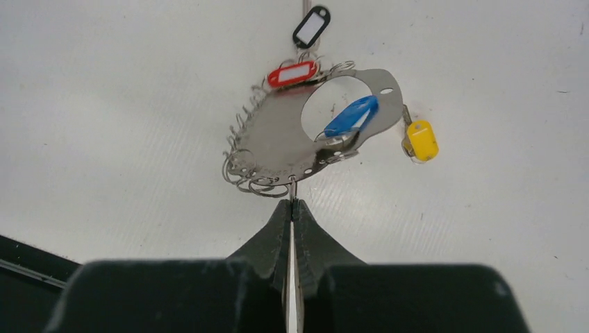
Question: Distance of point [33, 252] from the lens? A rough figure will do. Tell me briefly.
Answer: Maybe 29 cm.

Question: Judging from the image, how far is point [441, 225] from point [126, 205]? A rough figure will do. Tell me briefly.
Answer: roughly 32 cm

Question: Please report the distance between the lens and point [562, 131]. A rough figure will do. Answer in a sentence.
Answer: That's 31 cm.

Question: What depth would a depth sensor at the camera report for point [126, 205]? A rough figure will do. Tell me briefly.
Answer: Maybe 29 cm.

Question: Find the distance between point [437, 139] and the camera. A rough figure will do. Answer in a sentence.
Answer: It's roughly 31 cm from the lens.

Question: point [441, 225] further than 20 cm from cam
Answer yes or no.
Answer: yes

